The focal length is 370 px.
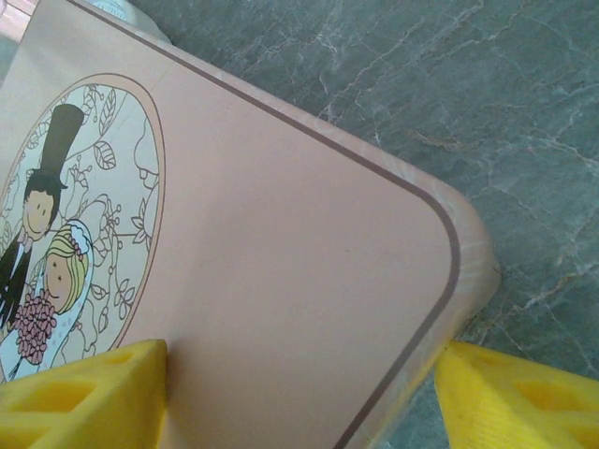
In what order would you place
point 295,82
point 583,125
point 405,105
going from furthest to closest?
1. point 295,82
2. point 405,105
3. point 583,125

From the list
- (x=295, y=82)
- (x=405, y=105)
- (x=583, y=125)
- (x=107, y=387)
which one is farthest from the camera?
(x=295, y=82)

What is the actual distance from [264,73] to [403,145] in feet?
0.326

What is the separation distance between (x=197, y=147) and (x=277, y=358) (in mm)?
61

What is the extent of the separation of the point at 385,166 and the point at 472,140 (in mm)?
89

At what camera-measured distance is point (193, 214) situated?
0.100 metres

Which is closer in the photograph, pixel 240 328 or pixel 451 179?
pixel 240 328

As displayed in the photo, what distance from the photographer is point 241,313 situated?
0.282 feet

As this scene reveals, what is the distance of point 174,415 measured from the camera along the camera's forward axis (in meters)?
0.091

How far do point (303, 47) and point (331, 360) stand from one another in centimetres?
17.7

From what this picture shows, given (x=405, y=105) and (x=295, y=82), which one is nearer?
(x=405, y=105)

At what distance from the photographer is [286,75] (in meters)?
0.202

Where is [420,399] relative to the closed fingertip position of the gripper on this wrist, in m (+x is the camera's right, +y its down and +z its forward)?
(0.044, 0.033, 0.045)

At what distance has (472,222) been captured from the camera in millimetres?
67

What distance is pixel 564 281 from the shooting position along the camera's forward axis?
122mm

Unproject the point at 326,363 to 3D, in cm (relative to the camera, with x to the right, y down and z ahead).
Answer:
(0.5, 2.9, 7.4)

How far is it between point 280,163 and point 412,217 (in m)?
0.035

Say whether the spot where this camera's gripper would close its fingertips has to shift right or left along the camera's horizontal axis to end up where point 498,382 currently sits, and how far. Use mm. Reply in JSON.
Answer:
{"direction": "right", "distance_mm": 36}

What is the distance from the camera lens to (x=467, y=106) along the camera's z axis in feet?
0.486

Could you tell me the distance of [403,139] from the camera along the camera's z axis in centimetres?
16.0

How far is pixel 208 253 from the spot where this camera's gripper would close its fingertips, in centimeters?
3.7

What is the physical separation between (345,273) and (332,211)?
0.013m

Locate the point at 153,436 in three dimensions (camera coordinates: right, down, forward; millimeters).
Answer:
(-34, 49, 83)

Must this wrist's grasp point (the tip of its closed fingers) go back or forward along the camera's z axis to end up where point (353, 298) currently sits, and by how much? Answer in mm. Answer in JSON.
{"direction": "back", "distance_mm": 20}

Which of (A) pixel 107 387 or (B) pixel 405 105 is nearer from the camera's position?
(A) pixel 107 387

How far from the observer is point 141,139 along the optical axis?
11.9 centimetres

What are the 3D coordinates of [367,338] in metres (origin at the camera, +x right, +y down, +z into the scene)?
(0.012, 0.023, 0.071)
